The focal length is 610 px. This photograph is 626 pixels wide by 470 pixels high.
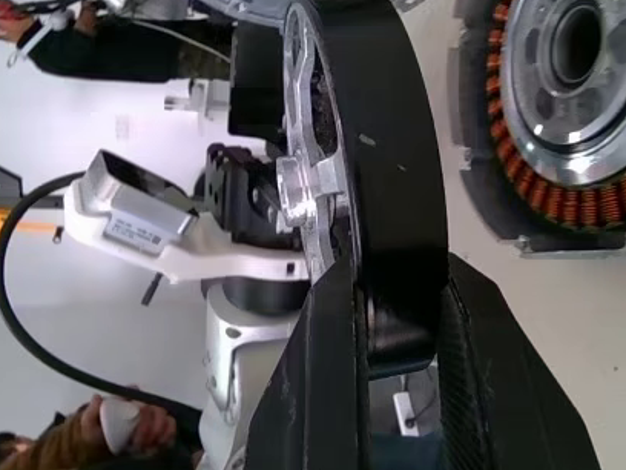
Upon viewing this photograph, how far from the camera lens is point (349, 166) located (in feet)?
0.268

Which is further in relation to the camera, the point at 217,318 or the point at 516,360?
the point at 217,318

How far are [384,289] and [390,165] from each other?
0.056ft

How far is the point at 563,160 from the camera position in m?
0.142

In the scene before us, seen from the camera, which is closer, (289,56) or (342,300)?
(342,300)

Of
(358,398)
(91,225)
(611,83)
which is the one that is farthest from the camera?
(91,225)

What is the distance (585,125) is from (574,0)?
0.029 metres

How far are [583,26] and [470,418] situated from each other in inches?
4.02

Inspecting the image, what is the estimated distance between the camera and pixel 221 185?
0.774 ft

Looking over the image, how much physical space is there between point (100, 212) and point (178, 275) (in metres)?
0.037

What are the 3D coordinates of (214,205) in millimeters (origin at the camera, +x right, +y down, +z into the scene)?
(-39, -12, 239)

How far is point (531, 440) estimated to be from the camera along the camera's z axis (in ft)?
0.214

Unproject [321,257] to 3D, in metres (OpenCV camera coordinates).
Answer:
(0.002, 0.005, 0.127)

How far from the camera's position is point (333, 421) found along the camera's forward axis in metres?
0.066

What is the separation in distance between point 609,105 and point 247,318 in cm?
16.9

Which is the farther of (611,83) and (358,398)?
(611,83)

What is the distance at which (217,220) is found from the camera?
237 millimetres

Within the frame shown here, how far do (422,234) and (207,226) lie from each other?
15.9 centimetres

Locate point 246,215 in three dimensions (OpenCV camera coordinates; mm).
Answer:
(-26, -8, 233)

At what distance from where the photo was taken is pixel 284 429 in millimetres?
66

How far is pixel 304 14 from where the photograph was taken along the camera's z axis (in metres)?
0.097

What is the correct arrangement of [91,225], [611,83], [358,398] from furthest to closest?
[91,225]
[611,83]
[358,398]

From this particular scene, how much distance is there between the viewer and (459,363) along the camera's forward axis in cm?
7.6
